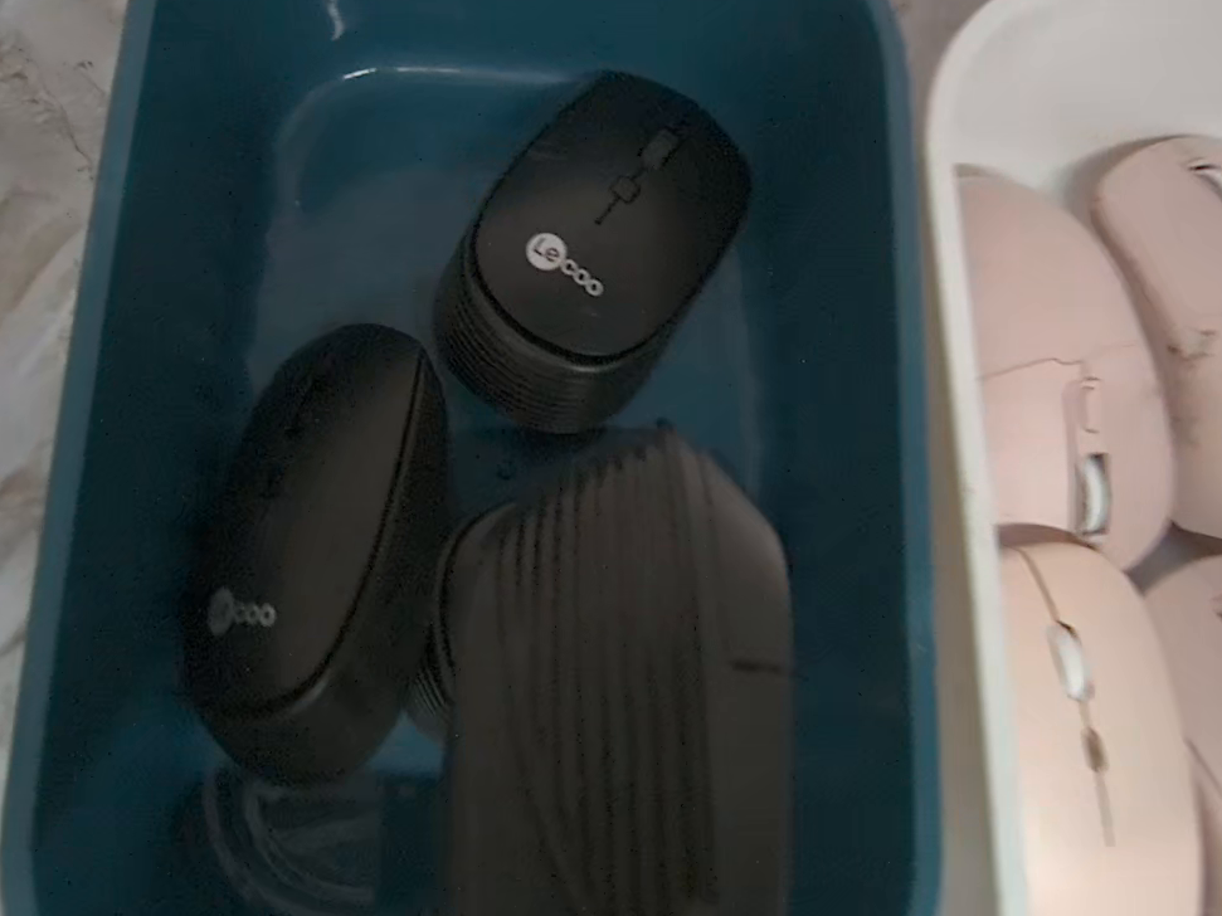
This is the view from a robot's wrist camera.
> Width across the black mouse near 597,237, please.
5.5 centimeters
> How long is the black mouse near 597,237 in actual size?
9.5 centimeters
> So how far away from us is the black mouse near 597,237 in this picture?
20.6 centimeters
